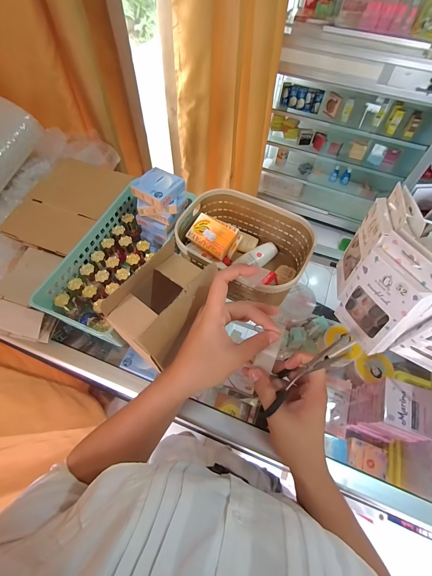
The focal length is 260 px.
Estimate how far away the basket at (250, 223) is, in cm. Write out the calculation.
Opposite edges: (177, 219), (301, 275)
Physical size: about 24.0 cm
Size in pixels = sqrt((301 - 177)^2 + (275 - 219)^2) = 136 px
Distance = focal length * physical size / size in pixels = 260 * 24.0 / 136 = 45.9 cm
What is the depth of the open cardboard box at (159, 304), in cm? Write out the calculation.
Opposite edges: (215, 264), (134, 350)
Physical size: about 15.3 cm
Size in pixels = sqrt((215 - 134)^2 + (350 - 264)^2) = 118 px
Distance = focal length * physical size / size in pixels = 260 * 15.3 / 118 = 33.7 cm
